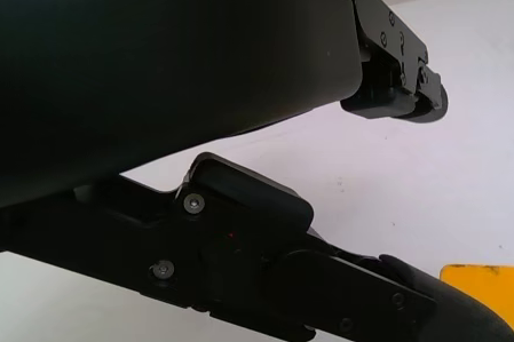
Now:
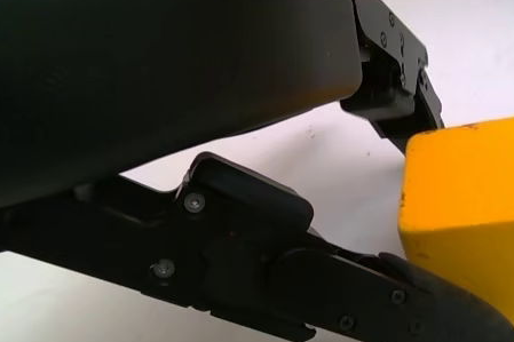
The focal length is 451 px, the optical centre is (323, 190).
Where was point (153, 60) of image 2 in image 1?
on the gripper
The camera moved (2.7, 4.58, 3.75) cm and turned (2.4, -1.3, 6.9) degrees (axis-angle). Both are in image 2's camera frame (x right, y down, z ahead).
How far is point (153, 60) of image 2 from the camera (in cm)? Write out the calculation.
Match in image 1: it moves with the camera, so can't triangulate
Estimated depth ≈ 5.3 cm
